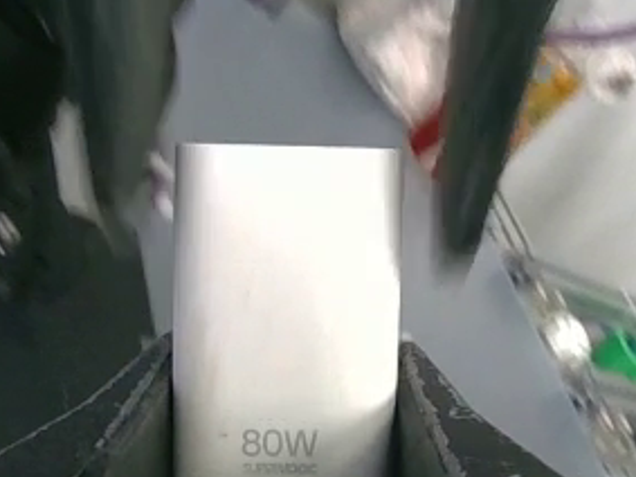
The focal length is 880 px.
<question>the surface at 470,28 vs the surface at 448,25, which is further away
Tell me briefly.</question>
<answer>The surface at 448,25 lies farther out.</answer>
<question>Distance of the plug near 286,358 from the lens? Tell me briefly.</question>
<answer>11.7 cm or so.</answer>
<question>Find the real distance, not the image one, between the surface at 376,3 and the plug near 286,358. Tell me briefly.</question>
<answer>Estimated: 70.5 cm.</answer>
<question>Between the surface at 176,401 and the surface at 376,3, which is at greater depth? Tell me briefly.</question>
<answer>The surface at 376,3.</answer>
<question>How much distance separates the camera from the surface at 270,55? Tell me briefly.</question>
<answer>Approximately 68.6 cm.</answer>
<question>how about the surface at 632,433, is it farther than 30 cm from the camera
True or false?</question>
<answer>true</answer>
